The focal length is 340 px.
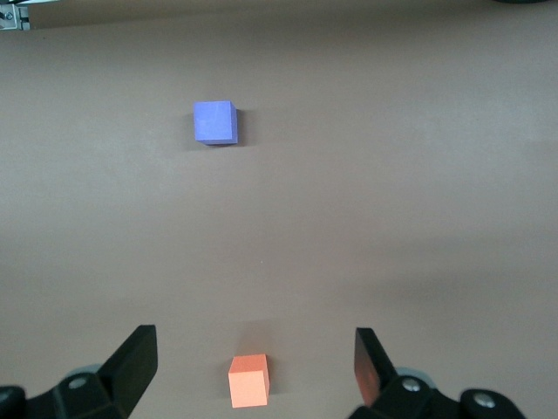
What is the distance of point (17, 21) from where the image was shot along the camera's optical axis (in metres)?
0.579

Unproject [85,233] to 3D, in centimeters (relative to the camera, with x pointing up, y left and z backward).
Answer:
(-4.1, 35.7, -61.2)

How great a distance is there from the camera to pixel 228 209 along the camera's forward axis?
1.979ft

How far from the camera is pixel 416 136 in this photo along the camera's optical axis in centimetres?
58.5

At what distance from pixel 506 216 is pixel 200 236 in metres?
0.546

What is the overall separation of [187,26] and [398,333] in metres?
0.662

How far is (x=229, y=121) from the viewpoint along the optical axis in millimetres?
531

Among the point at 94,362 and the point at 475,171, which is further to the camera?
the point at 94,362

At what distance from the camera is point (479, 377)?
2.042ft

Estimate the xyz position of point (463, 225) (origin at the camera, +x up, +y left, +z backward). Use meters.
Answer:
(-0.026, -0.324, -0.597)

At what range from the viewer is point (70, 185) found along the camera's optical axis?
604mm

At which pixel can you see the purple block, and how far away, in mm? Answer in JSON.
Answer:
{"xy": [215, 120], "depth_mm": 530}

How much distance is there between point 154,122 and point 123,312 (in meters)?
0.354

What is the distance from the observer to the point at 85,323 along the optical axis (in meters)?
0.628

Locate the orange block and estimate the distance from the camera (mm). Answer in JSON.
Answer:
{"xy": [248, 381], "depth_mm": 573}

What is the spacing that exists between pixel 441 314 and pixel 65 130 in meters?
0.754

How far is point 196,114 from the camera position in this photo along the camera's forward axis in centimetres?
52.9

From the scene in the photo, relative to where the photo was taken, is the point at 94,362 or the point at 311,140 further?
the point at 94,362
